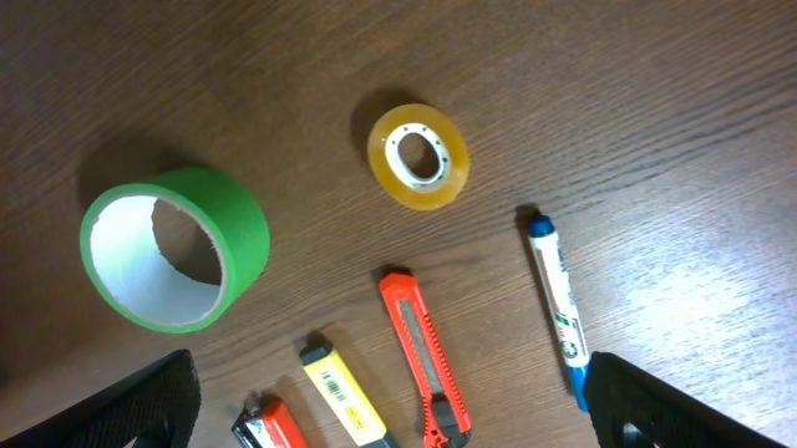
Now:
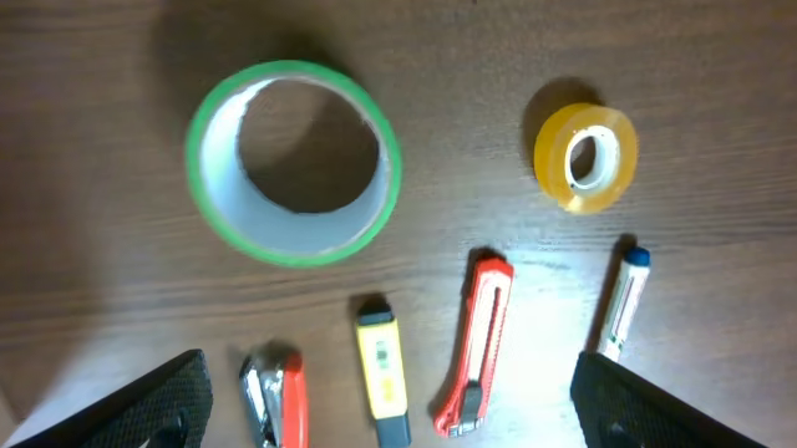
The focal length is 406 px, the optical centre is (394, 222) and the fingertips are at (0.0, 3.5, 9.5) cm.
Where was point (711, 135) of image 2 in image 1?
[556, 76]
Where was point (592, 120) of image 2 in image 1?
[393, 123]
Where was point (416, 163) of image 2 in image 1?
[287, 214]
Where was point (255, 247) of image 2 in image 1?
[162, 324]
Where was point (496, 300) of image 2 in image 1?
[414, 312]
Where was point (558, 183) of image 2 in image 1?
[402, 189]
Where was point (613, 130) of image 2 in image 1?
[419, 122]
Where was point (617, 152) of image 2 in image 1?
[438, 139]
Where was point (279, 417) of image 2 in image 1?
out of view
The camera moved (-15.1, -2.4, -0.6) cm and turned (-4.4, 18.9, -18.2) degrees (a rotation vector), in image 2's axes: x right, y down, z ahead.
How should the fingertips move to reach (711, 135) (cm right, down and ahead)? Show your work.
Same point in image 1: (556, 76)
Lens distortion: small
Corrected for the turn = (556, 76) rotated by (4.4, -18.9, 18.2) degrees = (457, 89)
Disparity in x = 457 - 711 = -254 px
Pixels from centre = 457 - 394 = 63 px
Depth = (focal length * move right - pixels from centre * move ahead) / disparity = (406 * (-15.1) - 63 * (-0.6)) / (-254) = (-6130.6 - (-37.8)) / (-254) = -6092.8 / (-254) = 24.0 cm
Right of the camera ≈ 19.0 cm
Down from the camera ≈ -5.3 cm
Offset = (right, down, depth) - fingertips = (19.0, -5.3, 24.0) - (0.0, 3.5, 9.5) = (19.0, -8.8, 14.5) cm
Between the fingers? no
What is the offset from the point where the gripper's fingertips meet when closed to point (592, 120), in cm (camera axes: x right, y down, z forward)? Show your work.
Same point in image 1: (393, 123)
Lens distortion: small
Corrected for the turn = (393, 123) rotated by (4.4, -18.9, 18.2) degrees = (294, 67)
Disparity in x = 294 - 592 = -298 px
Pixels from centre = 294 - 394 = -100 px
Depth = (focal length * move right - pixels from centre * move ahead) / disparity = (406 * (-15.1) - (-100) * (-0.6)) / (-298) = (-6130.6 - 60) / (-298) = -6190.6 / (-298) = 20.8 cm
Right of the camera = (x - centre x) * depth / focal length = (592 - 394) * 20.8 / 406 = 10.1 cm
Down from the camera = (y - centre y) * depth / focal length = (120 - 222) * 20.8 / 406 = -5.2 cm
Offset = (right, down, depth) - fingertips = (10.1, -5.2, 20.8) - (0.0, 3.5, 9.5) = (10.1, -8.7, 11.3) cm
Between the fingers? no
